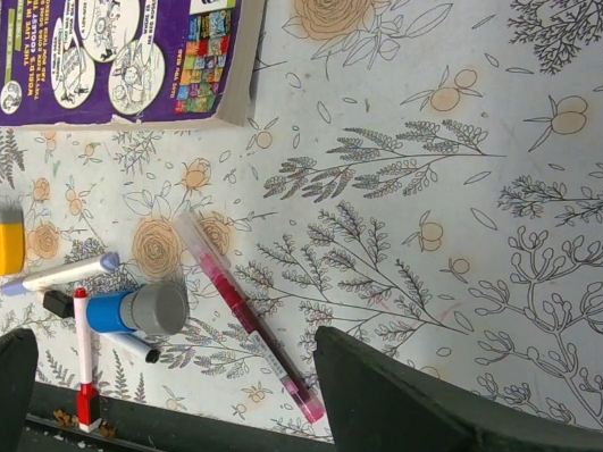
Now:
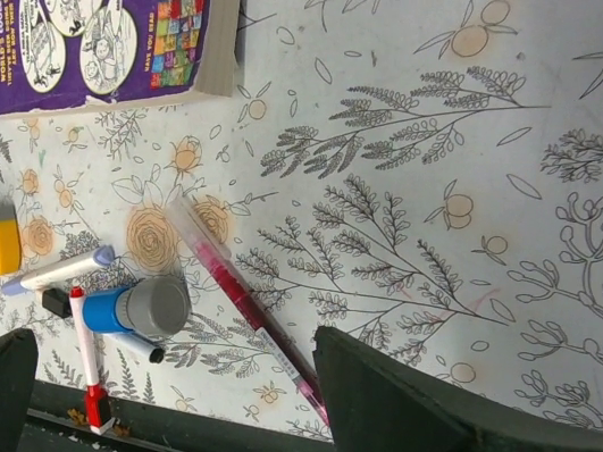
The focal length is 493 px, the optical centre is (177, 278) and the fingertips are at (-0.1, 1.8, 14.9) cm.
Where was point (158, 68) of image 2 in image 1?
[183, 96]
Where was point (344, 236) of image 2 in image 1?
[333, 253]
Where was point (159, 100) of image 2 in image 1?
[179, 124]
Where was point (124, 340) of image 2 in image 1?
[122, 340]
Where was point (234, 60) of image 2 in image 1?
[248, 96]
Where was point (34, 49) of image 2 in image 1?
[64, 69]
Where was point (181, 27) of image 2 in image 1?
[206, 64]
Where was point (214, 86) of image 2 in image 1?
[231, 116]
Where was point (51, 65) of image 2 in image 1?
[80, 85]
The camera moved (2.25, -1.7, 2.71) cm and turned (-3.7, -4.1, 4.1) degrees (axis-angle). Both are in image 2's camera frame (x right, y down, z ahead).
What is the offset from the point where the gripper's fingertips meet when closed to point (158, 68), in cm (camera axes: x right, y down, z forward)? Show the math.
Match in image 1: (183, 96)
Lens distortion: small
Corrected for the turn = (183, 96) rotated by (3.7, 4.1, -4.1) degrees = (204, 57)
Shift in x = 204 - 158 = 46 px
Pixels from centre = 204 - 177 = 27 px
Depth = (focal length * move right - pixels from centre * move ahead) / shift = (493 * 2.25 - 27 * 2.71) / 46 = (1109.25 - 73.17) / 46 = 1036.08 / 46 = 22.5 cm
Right of the camera = (x - centre x) * depth / focal length = (158 - 177) * 22.5 / 493 = -0.9 cm
Down from the camera = (y - centre y) * depth / focal length = (68 - 278) * 22.5 / 493 = -9.6 cm
Offset = (right, down, depth) - fingertips = (-0.9, -9.6, 22.5) - (-0.1, 1.8, 14.9) = (-0.8, -11.4, 7.6) cm
Would the fingertips close on that exact spot? no
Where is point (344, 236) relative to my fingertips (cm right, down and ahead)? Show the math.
Match in image 1: (333, 253)
Lens distortion: small
Corrected for the turn = (333, 253) rotated by (3.7, 4.1, -4.1) degrees = (370, 207)
Shift in y = 207 - 236 = -29 px
Pixels from centre = 207 - 278 = -71 px
Depth = (focal length * move down - pixels from centre * move ahead) / shift = (493 * (-1.7) - (-71) * 2.71) / (-29) = (-838.1 - (-192.41)) / (-29) = -645.69 / (-29) = 22.3 cm
Right of the camera = (x - centre x) * depth / focal length = (344 - 177) * 22.3 / 493 = 7.6 cm
Down from the camera = (y - centre y) * depth / focal length = (236 - 278) * 22.3 / 493 = -1.9 cm
Offset = (right, down, depth) - fingertips = (7.6, -1.9, 22.3) - (-0.1, 1.8, 14.9) = (7.7, -3.7, 7.4) cm
Would the fingertips close on that exact spot? no
